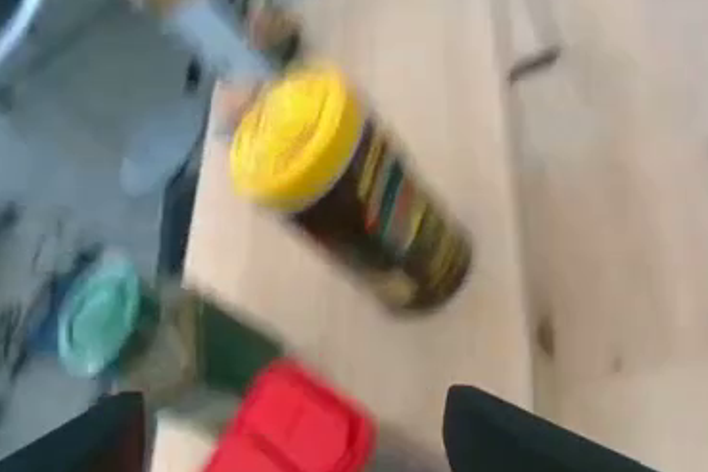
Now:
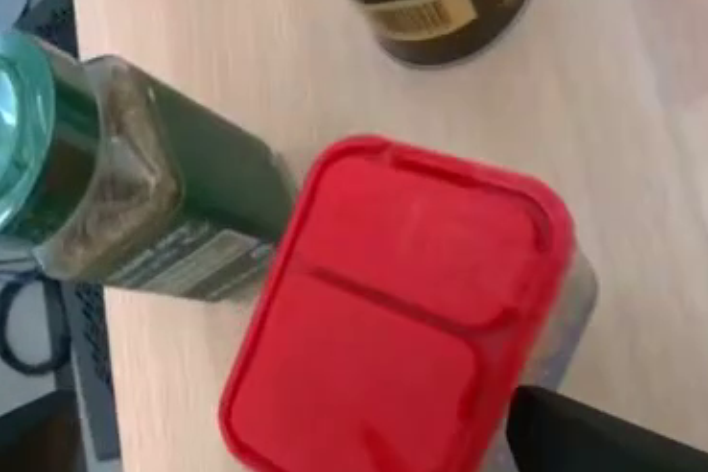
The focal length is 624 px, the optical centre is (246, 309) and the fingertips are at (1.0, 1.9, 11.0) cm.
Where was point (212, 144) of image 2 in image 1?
[235, 341]
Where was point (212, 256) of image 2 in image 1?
[224, 409]
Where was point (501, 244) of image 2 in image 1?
[334, 440]
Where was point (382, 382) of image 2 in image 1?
out of view
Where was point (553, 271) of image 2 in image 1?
[355, 460]
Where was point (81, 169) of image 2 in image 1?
[145, 345]
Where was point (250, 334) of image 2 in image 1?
[206, 467]
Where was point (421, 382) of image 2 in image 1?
out of view
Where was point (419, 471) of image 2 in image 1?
out of view
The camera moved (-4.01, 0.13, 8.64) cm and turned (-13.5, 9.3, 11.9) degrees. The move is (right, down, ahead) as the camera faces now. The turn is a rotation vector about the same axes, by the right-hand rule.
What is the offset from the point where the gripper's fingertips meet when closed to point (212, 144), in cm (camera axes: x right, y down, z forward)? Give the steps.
In image 1: (235, 341)
Lens distortion: small
Without the rotation = (235, 341) rotated by (13.5, -9.3, -11.9) degrees = (123, 205)
Disparity in x = 123 - 212 = -89 px
Pixels from centre = 123 - 246 = -123 px
Depth = (focal length * move right - pixels from centre * move ahead) / disparity = (624 * (-4.01) - (-123) * 8.64) / (-89) = (-2502.24 - (-1062.72)) / (-89) = -1439.52 / (-89) = 16.2 cm
Right of the camera = (x - centre x) * depth / focal length = (212 - 246) * 16.2 / 624 = -0.9 cm
Down from the camera = (y - centre y) * depth / focal length = (144 - 309) * 16.2 / 624 = -4.3 cm
Offset = (right, down, depth) - fingertips = (-0.9, -4.3, 16.2) - (1.0, 1.9, 11.0) = (-1.9, -6.2, 5.2) cm
Between the fingers? no
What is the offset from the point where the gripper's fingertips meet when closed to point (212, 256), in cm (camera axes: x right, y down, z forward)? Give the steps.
In image 1: (224, 409)
Lens distortion: small
Without the rotation = (224, 409) rotated by (13.5, -9.3, -11.9) degrees = (128, 275)
Disparity in x = 128 - 212 = -84 px
Pixels from centre = 128 - 246 = -118 px
Depth = (focal length * move right - pixels from centre * move ahead) / disparity = (624 * (-4.01) - (-118) * 8.64) / (-84) = (-2502.24 - (-1019.52)) / (-84) = -1482.72 / (-84) = 17.7 cm
Right of the camera = (x - centre x) * depth / focal length = (212 - 246) * 17.7 / 624 = -1.0 cm
Down from the camera = (y - centre y) * depth / focal length = (256 - 309) * 17.7 / 624 = -1.5 cm
Offset = (right, down, depth) - fingertips = (-1.0, -1.5, 17.7) - (1.0, 1.9, 11.0) = (-2.0, -3.4, 6.7) cm
Between the fingers? no
